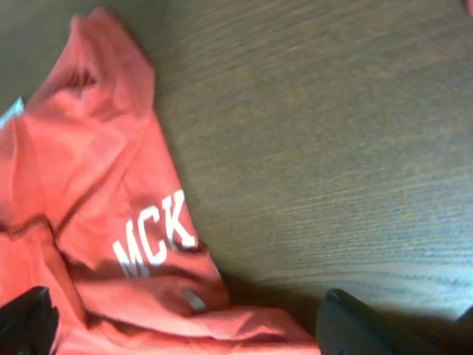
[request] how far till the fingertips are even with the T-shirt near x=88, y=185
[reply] 18 cm
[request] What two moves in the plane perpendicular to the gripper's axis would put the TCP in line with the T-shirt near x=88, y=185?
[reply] 8 cm left, then 5 cm down
